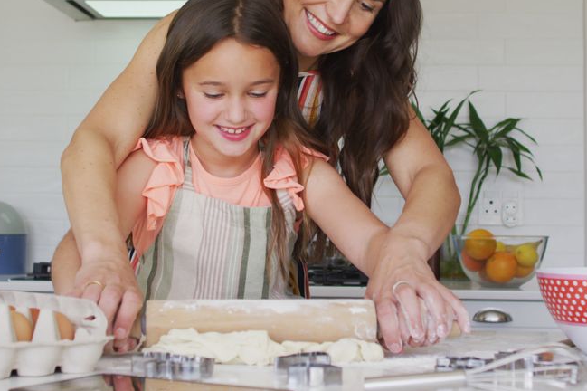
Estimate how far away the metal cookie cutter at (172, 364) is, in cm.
85.7
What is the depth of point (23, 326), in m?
0.864
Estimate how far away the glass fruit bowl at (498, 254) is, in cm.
273.4
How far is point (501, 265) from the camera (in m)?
2.715
